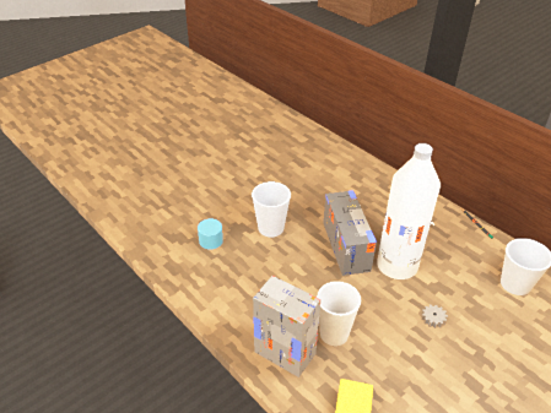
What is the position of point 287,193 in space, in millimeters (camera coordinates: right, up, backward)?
(27, 30, -1308)

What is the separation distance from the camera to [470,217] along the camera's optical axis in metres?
1.390

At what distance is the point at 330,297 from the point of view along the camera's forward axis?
3.659 ft

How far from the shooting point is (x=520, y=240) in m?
1.217

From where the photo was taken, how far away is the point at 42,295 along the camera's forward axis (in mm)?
2186

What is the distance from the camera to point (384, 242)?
3.994 ft

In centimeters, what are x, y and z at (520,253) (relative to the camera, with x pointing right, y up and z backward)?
(50.6, -9.7, -123.4)

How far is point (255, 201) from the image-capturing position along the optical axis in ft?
4.187

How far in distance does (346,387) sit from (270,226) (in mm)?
422

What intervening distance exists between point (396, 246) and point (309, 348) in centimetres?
28.9

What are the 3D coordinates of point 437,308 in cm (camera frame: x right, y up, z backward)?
(32.2, -20.3, -117.8)

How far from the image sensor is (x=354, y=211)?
1272mm

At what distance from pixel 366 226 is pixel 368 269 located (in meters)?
0.095

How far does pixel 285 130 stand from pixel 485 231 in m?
0.608

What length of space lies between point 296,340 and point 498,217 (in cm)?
83.0

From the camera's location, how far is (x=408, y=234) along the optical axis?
1163mm

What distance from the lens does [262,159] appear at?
156.0 centimetres

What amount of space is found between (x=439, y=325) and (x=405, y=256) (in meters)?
0.150
